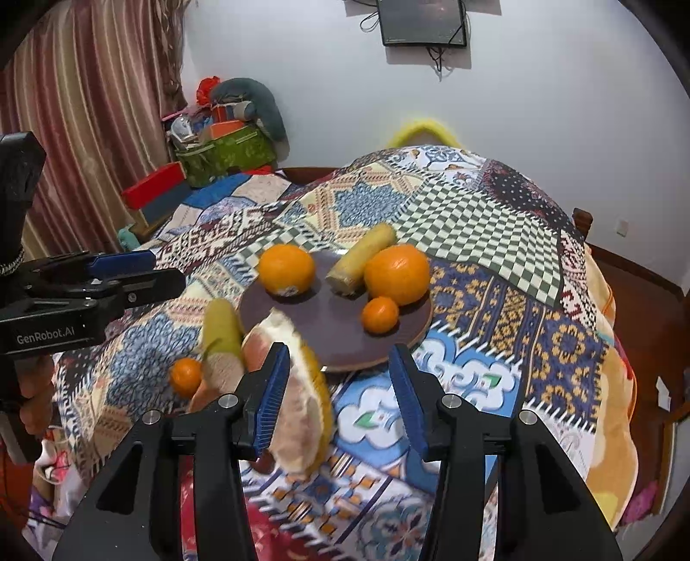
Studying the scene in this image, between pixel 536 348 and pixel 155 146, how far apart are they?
2013 mm

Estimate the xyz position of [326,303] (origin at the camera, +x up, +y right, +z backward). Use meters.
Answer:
(-0.018, -0.011, -0.279)

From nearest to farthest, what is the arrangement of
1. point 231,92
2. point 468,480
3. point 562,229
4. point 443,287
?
point 468,480, point 443,287, point 562,229, point 231,92

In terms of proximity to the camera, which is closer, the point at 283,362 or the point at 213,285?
the point at 283,362

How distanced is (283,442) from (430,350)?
0.448 feet

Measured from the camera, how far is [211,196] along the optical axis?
2.995 ft

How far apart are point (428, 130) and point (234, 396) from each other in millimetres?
1402

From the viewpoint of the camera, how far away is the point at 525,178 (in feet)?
1.510

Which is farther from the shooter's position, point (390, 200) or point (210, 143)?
point (210, 143)

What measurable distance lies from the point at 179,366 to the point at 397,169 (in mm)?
482

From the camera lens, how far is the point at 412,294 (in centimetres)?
23.6

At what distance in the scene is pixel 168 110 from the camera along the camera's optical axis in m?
1.327

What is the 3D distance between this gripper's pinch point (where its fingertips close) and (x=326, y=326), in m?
0.124

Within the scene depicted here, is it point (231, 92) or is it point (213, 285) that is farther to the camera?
point (231, 92)

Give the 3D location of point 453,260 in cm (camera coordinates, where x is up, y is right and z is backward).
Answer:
(3.3, 14.6, -31.0)

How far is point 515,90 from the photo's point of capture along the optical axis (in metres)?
0.747

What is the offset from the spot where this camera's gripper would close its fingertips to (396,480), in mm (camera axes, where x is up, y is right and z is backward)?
(-90, 38, -8)

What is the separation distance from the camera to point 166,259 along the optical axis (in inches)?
15.27

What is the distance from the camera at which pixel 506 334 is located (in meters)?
0.216

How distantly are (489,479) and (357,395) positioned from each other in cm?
12.2

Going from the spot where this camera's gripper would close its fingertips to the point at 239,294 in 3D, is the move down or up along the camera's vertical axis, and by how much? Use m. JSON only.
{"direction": "up", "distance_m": 0.028}

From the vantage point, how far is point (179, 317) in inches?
10.42

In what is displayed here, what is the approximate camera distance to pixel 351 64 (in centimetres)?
101.9

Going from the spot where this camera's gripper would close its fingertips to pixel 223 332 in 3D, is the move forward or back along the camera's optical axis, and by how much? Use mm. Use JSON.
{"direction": "forward", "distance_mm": 68}

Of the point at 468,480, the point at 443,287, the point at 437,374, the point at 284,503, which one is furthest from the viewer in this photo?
the point at 443,287

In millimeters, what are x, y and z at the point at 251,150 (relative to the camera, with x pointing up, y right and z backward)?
(829, -524, -1426)

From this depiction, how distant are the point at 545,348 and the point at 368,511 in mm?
216
